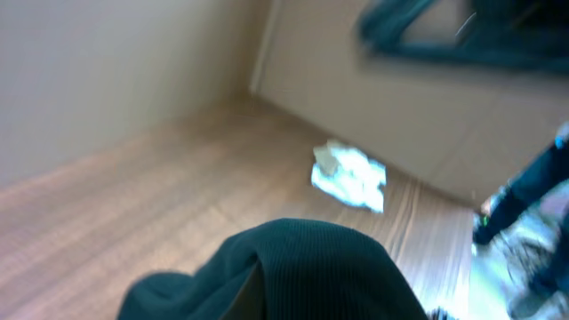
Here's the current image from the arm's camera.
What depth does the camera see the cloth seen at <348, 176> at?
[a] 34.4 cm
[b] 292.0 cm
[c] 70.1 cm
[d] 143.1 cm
[c] 70.1 cm
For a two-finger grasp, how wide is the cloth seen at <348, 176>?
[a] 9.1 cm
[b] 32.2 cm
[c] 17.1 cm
[c] 17.1 cm
